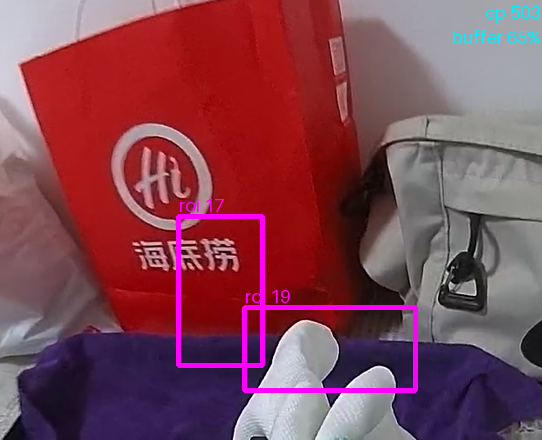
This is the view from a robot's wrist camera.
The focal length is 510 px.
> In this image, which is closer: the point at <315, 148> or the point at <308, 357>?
the point at <308, 357>
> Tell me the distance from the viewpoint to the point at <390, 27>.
approximately 39.0cm
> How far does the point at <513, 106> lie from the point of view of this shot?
approximately 38.3cm
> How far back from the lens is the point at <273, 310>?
approximately 38.3cm
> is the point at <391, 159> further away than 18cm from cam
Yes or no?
yes
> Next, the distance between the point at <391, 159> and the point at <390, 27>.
approximately 13.4cm
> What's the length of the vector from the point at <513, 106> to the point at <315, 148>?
approximately 18.3cm
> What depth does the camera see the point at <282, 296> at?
approximately 37.5cm
